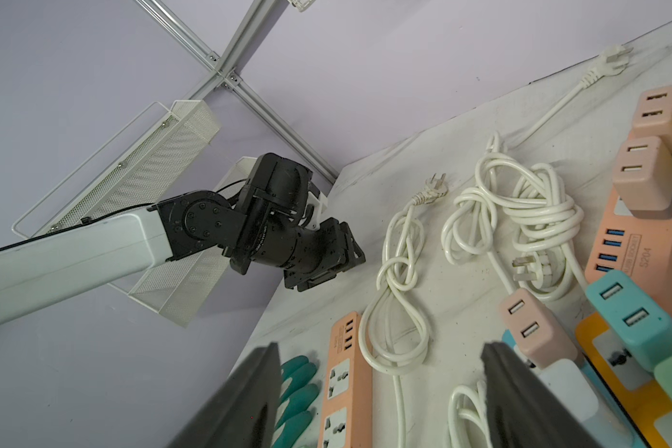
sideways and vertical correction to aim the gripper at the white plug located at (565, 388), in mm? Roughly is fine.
right 101, down 85
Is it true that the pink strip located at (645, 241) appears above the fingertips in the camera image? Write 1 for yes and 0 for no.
1
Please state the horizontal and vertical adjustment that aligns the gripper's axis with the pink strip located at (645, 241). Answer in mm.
right 197, down 58
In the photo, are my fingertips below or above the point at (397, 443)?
above
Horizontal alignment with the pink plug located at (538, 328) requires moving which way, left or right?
right
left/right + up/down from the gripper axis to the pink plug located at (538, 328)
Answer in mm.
right 105, down 89
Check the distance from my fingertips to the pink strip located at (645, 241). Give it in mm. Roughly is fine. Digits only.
245
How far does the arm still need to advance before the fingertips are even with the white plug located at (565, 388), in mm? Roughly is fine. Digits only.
47
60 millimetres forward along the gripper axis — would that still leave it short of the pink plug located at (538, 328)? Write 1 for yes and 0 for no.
1
